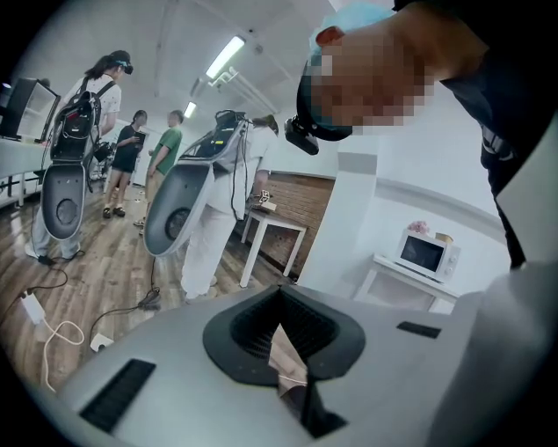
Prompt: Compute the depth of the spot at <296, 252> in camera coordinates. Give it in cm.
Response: ~175.9 centimetres.

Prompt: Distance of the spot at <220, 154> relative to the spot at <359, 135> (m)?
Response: ~1.372 metres.

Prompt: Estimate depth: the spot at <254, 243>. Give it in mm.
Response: ~1172 millimetres.

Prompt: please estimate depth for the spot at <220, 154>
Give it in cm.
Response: ~51.6 centimetres.

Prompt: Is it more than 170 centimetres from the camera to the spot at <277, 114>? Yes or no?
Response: Yes.

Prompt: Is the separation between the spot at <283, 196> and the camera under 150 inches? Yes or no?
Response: Yes.

